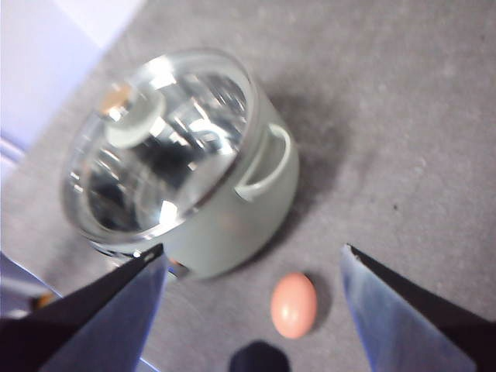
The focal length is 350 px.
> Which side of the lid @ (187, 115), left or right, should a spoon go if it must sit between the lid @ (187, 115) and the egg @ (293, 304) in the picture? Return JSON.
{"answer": "right"}
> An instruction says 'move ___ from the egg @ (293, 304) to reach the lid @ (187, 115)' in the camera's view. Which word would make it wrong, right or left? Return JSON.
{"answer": "right"}
